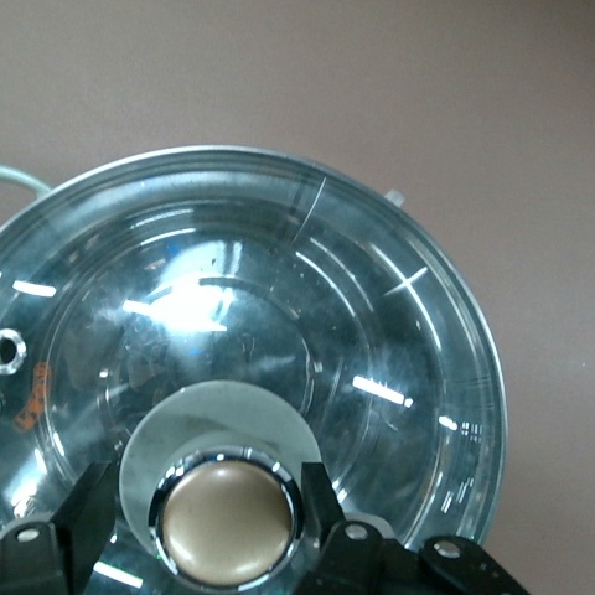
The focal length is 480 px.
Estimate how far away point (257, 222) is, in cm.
20.4
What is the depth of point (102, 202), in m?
0.183
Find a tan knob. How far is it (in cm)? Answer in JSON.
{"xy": [224, 521], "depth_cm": 13.3}
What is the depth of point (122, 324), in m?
0.219
